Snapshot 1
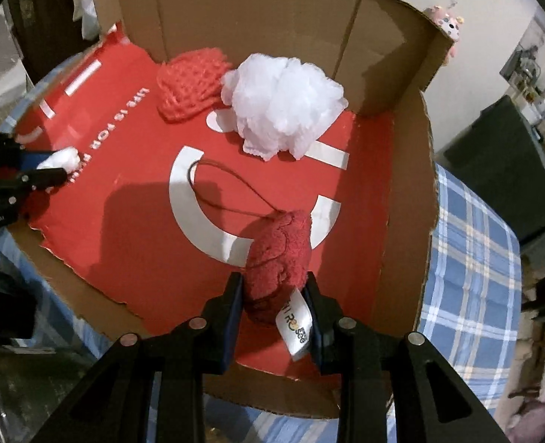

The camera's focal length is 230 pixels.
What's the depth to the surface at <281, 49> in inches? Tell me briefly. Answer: Approximately 7.1 inches.
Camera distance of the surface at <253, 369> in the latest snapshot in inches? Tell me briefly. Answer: 4.6 inches or so.
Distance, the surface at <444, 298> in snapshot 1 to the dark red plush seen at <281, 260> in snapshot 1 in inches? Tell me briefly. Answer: I get 6.5 inches.
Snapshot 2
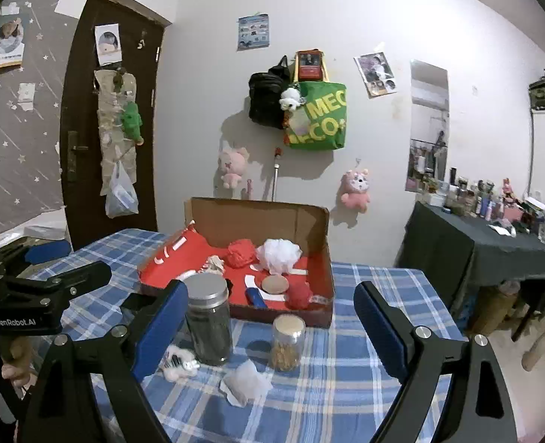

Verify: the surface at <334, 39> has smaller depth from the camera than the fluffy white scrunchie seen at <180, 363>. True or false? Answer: False.
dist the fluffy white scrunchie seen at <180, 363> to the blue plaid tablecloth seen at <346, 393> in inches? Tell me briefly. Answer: Best guess: 8.8 inches.
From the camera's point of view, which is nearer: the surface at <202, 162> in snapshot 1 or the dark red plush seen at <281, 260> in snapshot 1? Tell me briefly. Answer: the dark red plush seen at <281, 260> in snapshot 1
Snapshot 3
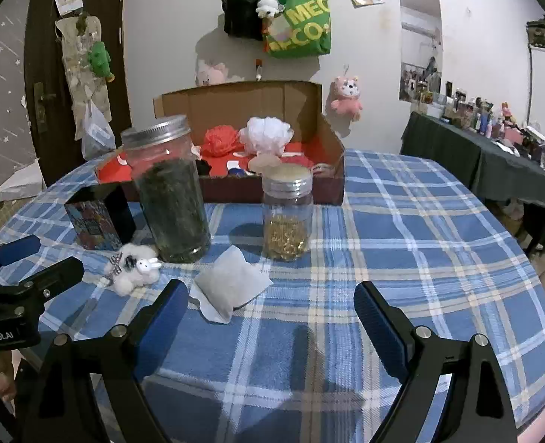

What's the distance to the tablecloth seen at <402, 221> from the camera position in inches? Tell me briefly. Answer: 9.8 inches, roughly.
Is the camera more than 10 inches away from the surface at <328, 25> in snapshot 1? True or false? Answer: False.
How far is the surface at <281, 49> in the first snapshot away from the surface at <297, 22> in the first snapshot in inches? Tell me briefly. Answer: Estimated: 1.4 inches.
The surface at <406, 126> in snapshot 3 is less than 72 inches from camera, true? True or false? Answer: True.
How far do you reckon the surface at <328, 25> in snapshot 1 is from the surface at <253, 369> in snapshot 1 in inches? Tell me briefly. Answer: My estimate is 10.5 inches.
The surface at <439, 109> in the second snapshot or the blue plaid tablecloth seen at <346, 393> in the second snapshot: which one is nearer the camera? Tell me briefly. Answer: The blue plaid tablecloth seen at <346, 393> in the second snapshot sits closer.
